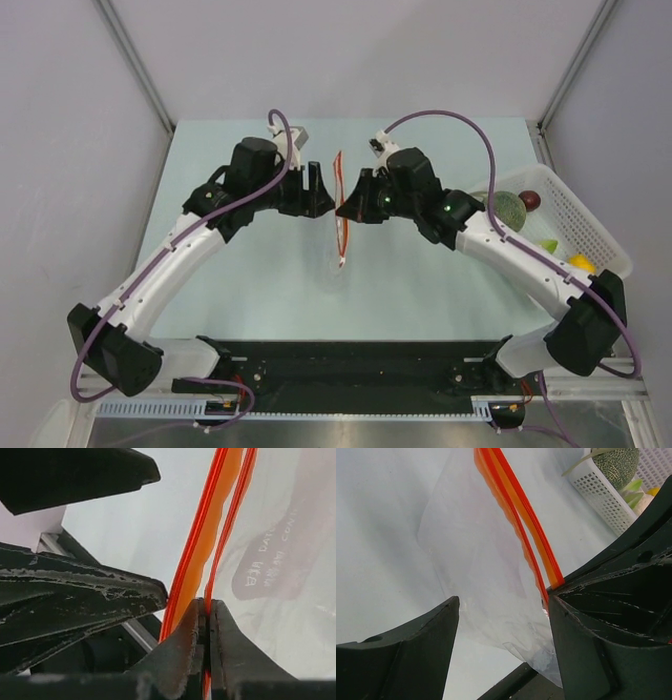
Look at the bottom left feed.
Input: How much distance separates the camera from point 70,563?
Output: 13.1 cm
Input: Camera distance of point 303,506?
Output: 38.8 cm
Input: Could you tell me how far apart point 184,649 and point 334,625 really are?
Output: 31.1 cm
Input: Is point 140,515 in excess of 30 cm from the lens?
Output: yes
